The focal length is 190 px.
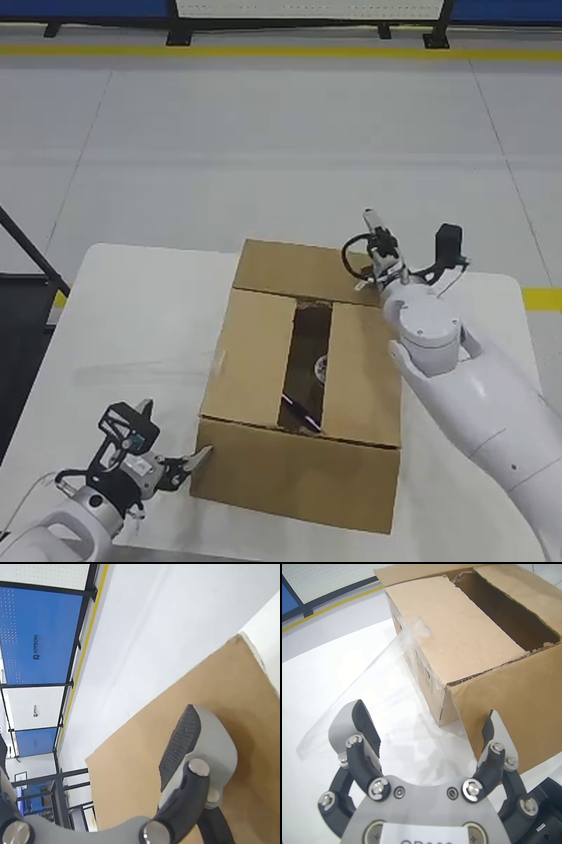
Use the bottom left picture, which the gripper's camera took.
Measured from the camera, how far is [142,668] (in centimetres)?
145.3

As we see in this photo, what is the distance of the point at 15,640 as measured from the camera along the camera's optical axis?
1909mm

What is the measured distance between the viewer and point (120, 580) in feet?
5.210

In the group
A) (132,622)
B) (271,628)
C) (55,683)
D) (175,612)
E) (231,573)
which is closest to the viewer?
(271,628)

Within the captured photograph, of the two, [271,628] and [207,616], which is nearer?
[271,628]

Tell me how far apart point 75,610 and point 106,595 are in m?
0.469

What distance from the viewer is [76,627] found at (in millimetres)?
2188

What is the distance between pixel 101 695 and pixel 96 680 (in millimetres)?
217

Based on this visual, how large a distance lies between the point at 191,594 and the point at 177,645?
27.6 cm

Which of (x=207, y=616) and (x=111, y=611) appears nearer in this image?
(x=207, y=616)

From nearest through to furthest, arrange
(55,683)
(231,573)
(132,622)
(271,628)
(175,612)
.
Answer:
(271,628), (231,573), (175,612), (132,622), (55,683)

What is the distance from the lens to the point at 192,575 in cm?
102.7

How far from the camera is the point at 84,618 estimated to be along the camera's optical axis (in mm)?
2219

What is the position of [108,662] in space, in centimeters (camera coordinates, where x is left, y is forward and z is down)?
(31.3, 187.8, -39.1)

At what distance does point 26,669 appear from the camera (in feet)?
7.405

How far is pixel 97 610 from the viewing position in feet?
6.561

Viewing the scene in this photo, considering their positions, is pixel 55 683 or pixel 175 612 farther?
pixel 55 683

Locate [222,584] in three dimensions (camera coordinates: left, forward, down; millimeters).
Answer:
(-374, 911, -532)

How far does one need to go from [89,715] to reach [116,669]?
35.46 inches

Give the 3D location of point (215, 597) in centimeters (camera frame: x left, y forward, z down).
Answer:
(-35.2, 94.7, -49.1)

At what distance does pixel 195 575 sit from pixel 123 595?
2.428ft

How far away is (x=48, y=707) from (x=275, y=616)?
123.04 inches

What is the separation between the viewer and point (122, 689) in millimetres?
1704
